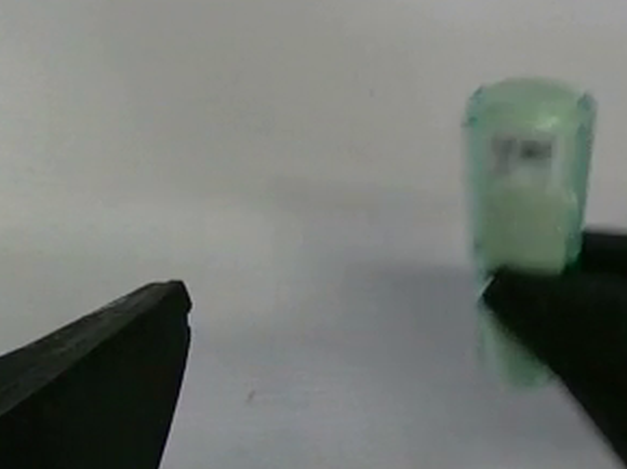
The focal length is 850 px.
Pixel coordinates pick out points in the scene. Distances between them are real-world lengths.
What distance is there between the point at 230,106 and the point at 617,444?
0.205 meters

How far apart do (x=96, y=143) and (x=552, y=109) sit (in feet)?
0.656

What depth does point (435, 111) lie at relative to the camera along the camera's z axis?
1.233 feet

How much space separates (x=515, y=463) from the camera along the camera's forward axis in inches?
15.59

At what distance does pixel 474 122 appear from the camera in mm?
170

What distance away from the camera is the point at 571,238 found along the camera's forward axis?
178mm

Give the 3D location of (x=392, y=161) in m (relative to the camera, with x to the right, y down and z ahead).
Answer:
(0.035, -0.032, 0.367)

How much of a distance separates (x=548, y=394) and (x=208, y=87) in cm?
21.5

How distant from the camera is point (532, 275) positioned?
0.598ft

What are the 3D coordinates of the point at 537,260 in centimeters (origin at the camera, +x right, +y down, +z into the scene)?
(4.9, 0.6, 18.1)

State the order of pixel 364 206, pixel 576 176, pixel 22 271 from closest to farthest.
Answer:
pixel 576 176 < pixel 22 271 < pixel 364 206

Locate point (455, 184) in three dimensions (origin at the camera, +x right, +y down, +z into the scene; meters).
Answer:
(0.064, -0.022, 0.380)

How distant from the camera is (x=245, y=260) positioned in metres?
0.342

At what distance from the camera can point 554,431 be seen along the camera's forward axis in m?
0.405

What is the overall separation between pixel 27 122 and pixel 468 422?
223mm

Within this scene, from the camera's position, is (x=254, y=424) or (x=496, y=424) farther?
(x=496, y=424)

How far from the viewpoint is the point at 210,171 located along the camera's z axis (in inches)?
13.22

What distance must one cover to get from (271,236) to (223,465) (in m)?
0.091

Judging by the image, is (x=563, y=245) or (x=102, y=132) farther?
(x=102, y=132)

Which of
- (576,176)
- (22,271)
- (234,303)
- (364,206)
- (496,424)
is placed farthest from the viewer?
(496,424)

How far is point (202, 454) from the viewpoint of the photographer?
0.336m

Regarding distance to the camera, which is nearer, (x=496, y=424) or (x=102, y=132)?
(x=102, y=132)
